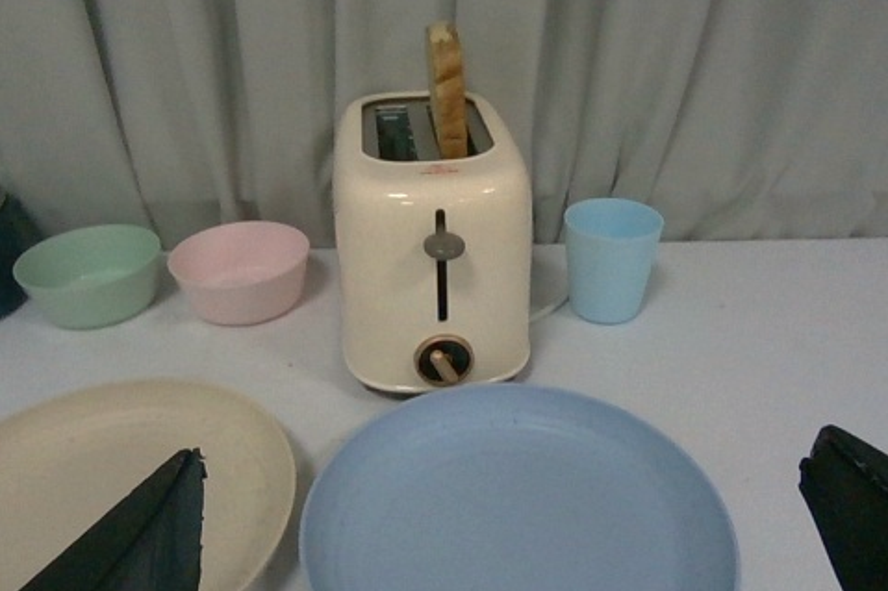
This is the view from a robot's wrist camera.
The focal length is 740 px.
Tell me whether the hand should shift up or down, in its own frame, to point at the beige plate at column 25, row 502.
down

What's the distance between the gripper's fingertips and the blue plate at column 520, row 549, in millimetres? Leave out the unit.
329

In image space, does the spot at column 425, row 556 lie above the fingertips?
no

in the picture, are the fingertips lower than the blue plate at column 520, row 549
no

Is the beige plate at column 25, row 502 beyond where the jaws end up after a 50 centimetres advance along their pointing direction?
no

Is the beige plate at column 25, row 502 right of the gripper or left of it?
left

